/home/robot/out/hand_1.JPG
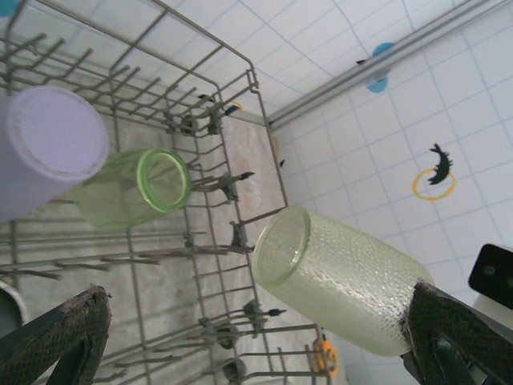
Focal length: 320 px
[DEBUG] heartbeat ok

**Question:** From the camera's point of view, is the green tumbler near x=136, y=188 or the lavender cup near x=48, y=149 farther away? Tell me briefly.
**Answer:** I think the green tumbler.

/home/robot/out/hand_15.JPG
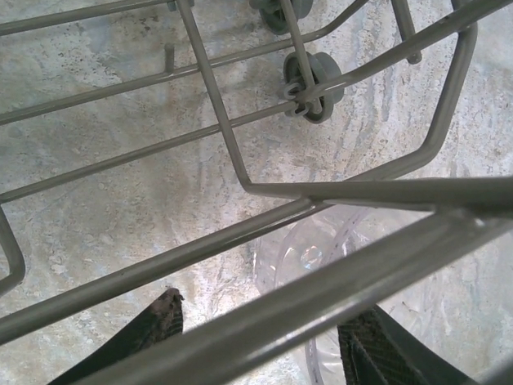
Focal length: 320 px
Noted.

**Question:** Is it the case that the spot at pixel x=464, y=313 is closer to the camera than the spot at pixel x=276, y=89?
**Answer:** no

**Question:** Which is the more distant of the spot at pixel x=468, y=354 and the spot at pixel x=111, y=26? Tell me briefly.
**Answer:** I'd go with the spot at pixel x=468, y=354.

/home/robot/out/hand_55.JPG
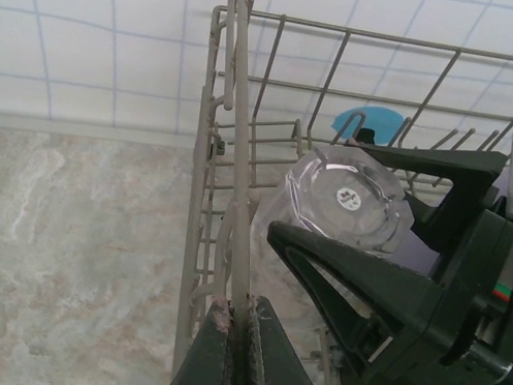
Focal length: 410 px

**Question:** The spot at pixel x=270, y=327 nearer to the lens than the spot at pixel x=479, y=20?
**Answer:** yes

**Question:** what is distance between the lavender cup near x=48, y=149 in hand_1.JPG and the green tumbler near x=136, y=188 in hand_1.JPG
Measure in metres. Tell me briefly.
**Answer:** The distance is about 0.098 m.

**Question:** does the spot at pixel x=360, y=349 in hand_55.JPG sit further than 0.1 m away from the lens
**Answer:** yes

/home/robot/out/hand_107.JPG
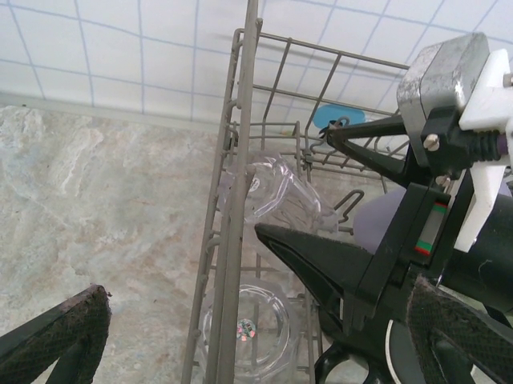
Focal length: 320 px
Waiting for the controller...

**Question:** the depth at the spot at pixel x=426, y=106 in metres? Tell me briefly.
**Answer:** Approximately 0.115 m.

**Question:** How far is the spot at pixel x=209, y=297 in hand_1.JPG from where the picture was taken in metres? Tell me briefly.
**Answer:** Depth: 0.463 m.

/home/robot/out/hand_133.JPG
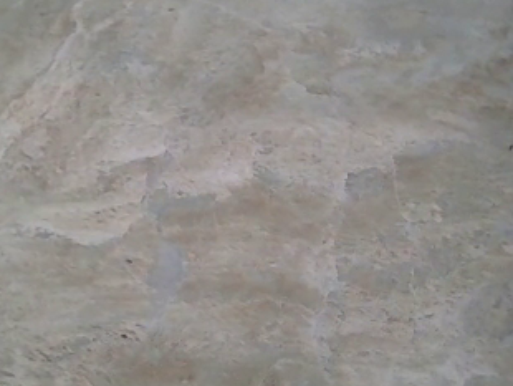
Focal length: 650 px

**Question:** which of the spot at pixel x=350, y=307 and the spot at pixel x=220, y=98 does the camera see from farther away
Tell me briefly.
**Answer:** Looks like the spot at pixel x=220, y=98.

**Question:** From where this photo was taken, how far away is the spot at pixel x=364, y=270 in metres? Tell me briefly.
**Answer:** Around 0.207 m.

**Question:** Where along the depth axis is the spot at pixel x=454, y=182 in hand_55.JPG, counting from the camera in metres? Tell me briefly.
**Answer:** About 0.200 m from the camera.

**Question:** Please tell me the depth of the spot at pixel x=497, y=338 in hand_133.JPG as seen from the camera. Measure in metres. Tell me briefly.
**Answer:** 0.189 m or so.

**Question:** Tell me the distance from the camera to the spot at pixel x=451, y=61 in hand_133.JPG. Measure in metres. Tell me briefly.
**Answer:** About 0.314 m from the camera.

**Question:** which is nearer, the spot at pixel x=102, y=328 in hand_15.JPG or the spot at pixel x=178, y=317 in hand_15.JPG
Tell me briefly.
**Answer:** Going with the spot at pixel x=178, y=317 in hand_15.JPG.

